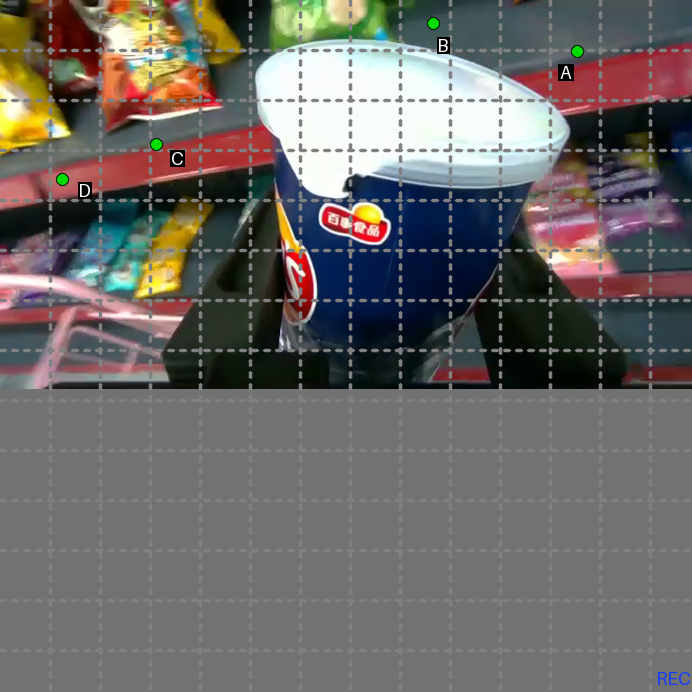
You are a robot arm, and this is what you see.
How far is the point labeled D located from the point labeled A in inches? 22.5 inches
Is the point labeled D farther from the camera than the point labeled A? yep
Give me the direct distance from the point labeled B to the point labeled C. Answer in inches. 13.0 inches
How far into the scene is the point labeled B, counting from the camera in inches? 15.0 inches
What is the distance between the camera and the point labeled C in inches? 15.4 inches
